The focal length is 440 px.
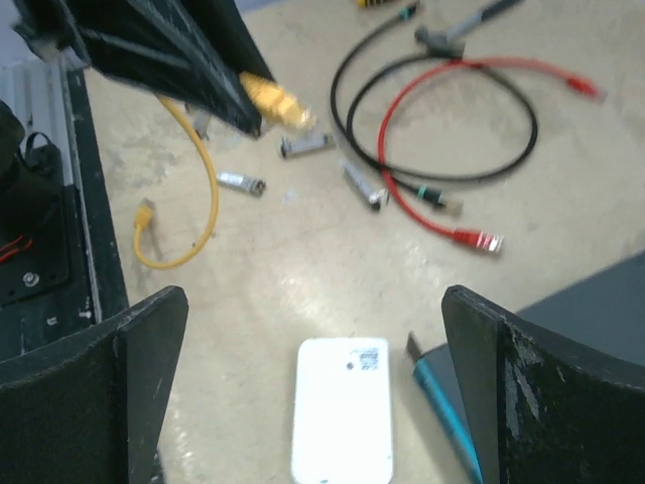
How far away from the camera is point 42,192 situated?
438mm

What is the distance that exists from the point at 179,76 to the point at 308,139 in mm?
301

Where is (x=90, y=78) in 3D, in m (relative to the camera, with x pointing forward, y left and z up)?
(0.589, 0.314, 0.222)

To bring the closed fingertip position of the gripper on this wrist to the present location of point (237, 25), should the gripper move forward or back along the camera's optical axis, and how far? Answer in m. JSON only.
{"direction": "forward", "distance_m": 0.034}

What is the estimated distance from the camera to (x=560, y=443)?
76mm

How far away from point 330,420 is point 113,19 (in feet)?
0.900

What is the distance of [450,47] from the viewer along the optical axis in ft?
1.716

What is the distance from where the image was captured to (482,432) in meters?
0.113

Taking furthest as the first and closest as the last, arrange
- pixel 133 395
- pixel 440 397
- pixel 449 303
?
1. pixel 440 397
2. pixel 449 303
3. pixel 133 395

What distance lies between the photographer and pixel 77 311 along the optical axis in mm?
404

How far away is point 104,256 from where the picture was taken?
0.436 meters

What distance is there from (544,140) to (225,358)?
38.2 cm

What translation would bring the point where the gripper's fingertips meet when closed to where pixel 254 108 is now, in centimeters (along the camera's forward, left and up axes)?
(4.1, 2.6, 8.6)

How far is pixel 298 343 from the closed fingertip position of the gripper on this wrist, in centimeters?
22.9

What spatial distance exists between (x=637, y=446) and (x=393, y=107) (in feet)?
1.490

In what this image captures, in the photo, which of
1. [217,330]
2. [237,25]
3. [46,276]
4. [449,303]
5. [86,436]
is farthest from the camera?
[46,276]

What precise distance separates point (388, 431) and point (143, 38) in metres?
0.279

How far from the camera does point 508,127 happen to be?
0.466 m

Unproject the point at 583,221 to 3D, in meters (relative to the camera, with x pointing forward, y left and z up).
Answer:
(0.401, -0.239, 0.019)

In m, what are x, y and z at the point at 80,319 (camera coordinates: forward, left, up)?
(0.400, 0.224, -0.071)

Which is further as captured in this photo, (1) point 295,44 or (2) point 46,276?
(1) point 295,44

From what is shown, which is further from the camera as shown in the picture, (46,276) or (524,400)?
(46,276)

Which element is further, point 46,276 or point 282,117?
point 46,276

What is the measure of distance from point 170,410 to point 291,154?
0.910 feet

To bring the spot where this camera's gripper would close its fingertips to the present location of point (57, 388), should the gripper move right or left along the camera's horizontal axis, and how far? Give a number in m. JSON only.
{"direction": "left", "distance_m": 0.043}

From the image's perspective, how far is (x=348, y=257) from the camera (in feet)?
1.331

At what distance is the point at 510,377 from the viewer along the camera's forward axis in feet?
0.316
